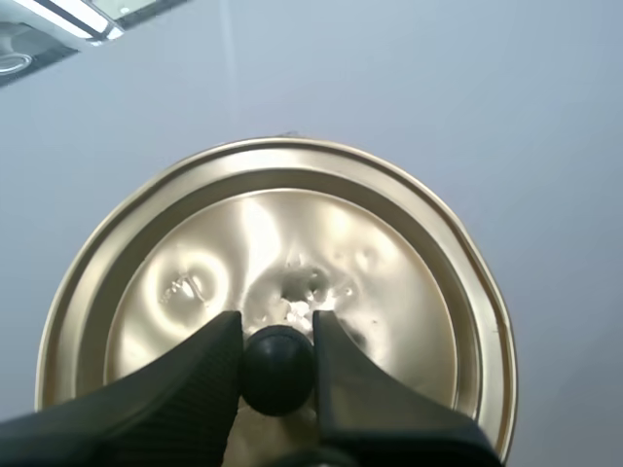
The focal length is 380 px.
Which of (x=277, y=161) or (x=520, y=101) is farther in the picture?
(x=520, y=101)

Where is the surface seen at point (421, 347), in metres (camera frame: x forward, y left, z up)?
(0.142, -0.039, -0.045)

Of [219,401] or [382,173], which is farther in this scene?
[382,173]

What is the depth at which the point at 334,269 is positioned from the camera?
5.61 inches

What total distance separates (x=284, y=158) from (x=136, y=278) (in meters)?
0.075

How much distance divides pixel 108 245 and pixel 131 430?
98 millimetres

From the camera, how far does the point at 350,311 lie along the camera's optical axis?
5.54 inches

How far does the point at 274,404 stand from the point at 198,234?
6.9cm

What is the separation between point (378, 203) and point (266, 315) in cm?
5.9

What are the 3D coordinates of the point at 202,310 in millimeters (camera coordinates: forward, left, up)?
(145, 43, -31)

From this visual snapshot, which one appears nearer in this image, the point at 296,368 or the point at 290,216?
the point at 296,368

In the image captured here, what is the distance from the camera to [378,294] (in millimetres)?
142

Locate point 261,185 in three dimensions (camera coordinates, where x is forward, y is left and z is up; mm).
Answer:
(149, 22, 17)

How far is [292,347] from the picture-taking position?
120 mm

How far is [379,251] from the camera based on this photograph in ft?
0.476

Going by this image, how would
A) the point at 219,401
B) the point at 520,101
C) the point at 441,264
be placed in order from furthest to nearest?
1. the point at 520,101
2. the point at 441,264
3. the point at 219,401

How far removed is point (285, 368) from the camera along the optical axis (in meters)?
0.117

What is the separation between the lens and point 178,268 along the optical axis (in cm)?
14.7

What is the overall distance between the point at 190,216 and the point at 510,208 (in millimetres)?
190

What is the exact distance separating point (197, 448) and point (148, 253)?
8.2 centimetres

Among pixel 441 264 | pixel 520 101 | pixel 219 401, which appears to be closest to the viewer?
pixel 219 401

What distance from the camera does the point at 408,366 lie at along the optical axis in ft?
0.460

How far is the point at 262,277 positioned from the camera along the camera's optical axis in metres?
0.142
